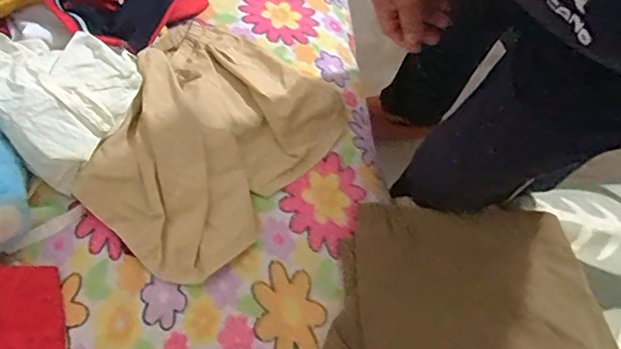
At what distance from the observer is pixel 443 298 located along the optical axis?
66.9 centimetres

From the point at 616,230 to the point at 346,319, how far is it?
15.20 inches

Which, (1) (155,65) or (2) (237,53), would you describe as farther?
(2) (237,53)

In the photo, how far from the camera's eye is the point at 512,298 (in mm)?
681

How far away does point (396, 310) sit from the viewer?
0.65 metres

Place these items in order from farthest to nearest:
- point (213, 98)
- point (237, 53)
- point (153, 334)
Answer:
point (237, 53) > point (213, 98) > point (153, 334)

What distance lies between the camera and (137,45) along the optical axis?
0.80 m

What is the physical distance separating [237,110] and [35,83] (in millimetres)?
281

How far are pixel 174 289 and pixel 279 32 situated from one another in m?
0.47

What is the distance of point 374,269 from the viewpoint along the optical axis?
0.68 meters

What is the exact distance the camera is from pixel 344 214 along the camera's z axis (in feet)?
2.37

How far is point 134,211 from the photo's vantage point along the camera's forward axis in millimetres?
661

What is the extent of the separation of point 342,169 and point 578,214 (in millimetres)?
308

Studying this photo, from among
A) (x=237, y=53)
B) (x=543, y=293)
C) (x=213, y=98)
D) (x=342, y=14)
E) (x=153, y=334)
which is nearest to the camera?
(x=153, y=334)

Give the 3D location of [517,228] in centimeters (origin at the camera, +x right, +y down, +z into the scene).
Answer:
(25.0, 6.3, 74.8)

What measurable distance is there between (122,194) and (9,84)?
0.20 metres

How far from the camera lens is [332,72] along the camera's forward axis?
0.88 meters

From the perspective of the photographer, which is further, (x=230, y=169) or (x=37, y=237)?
(x=230, y=169)

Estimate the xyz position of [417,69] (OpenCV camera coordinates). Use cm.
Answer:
(20.9, -21.4, 113.4)

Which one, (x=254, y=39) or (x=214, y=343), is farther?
(x=254, y=39)

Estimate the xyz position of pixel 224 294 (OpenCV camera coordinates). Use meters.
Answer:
(-0.102, 0.137, 0.644)

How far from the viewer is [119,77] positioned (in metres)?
0.69

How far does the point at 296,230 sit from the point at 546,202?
342 millimetres
